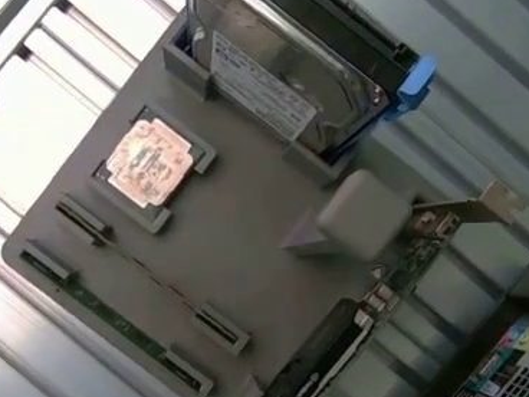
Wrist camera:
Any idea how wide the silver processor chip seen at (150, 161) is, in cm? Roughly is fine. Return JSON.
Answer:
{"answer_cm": 4}
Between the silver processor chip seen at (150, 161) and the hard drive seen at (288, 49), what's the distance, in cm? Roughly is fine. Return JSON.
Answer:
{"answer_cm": 14}
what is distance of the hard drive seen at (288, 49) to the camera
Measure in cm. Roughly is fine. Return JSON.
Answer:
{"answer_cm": 23}
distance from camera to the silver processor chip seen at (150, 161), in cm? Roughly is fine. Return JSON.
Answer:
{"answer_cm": 35}
